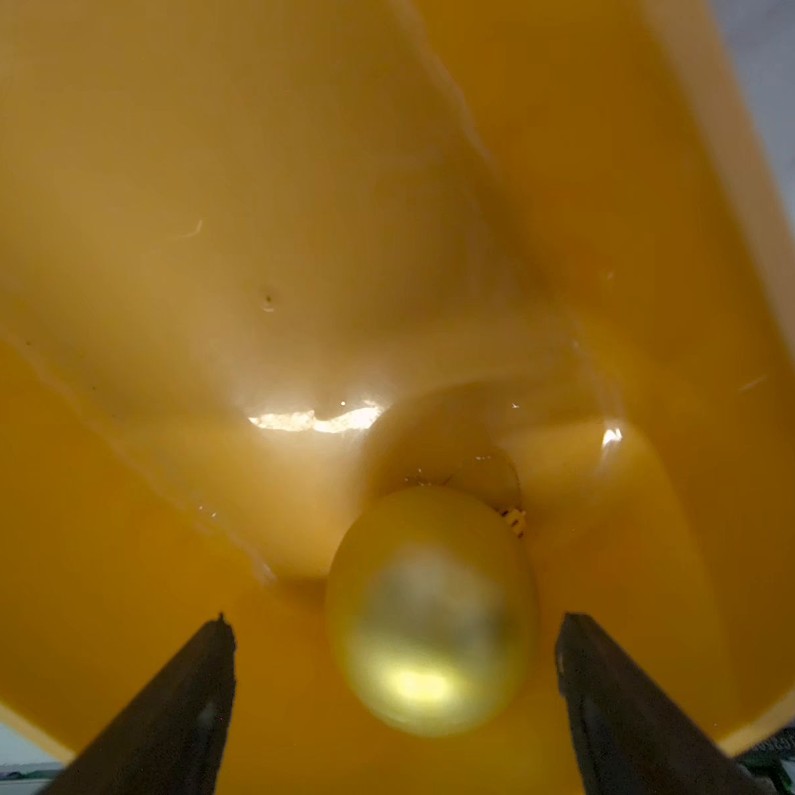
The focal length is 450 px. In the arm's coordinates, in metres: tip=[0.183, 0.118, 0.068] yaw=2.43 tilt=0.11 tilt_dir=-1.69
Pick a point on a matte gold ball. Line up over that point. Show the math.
Matte gold ball: pixel (428, 591)
Going straight down, the gripper lands at: (399, 587)
Error right in the picture: about 0.007 m
Error up in the picture: about -0.001 m
Picture right, in the arm's axes = (cos(yaw), sin(yaw)) = (cos(2.43), sin(2.43)) = (-0.757, 0.653)
Picture up, in the arm's axes = (-sin(yaw), cos(yaw)) = (-0.653, -0.757)
Move = error right * picture right + error up * picture up = 0.007 * (-0.757, 0.653) + (-0.001) * (-0.653, -0.757) = (-0.005, 0.005) m
Target = tip + move = (0.183, 0.118) + (-0.005, 0.005) = (0.178, 0.123) m
Length of the move = sqrt((-0.005)^2 + 0.005^2) = 0.007 m
Lined up before moving (within 0.02 m)? 0.007 < 0.02, so yes
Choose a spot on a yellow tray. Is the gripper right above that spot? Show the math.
Yellow tray: pixel (203, 266)
Going straight down, the gripper lands at: (399, 587)
Error right in the picture: about -0.055 m
Error up in the picture: about 0.066 m
Picture right, in the arm's axes = (cos(yaw), sin(yaw)) = (cos(2.43), sin(2.43)) = (-0.757, 0.653)
Picture up, in the arm's axes = (-sin(yaw), cos(yaw)) = (-0.653, -0.757)
Move = error right * picture right + error up * picture up = -0.055 * (-0.757, 0.653) + 0.066 * (-0.653, -0.757) = (-0.001, -0.086) m
Target = tip + move = (0.183, 0.118) + (-0.001, -0.086) = (0.182, 0.032) m
Length of the move = sqrt((-0.001)^2 + (-0.086)^2) = 0.086 m
Lined up (within 0.02 m)? 0.086 >= 0.02, so no
